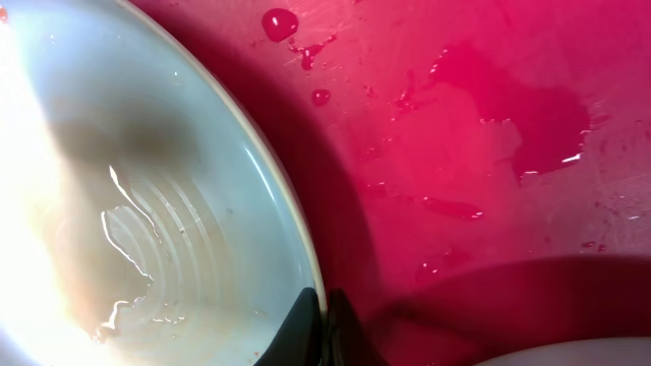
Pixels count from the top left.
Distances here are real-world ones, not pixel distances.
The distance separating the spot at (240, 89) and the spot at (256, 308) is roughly 7 cm.
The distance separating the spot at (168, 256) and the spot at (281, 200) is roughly 5 cm.
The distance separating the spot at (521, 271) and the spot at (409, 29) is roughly 7 cm.
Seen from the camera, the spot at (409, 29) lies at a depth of 7 cm.
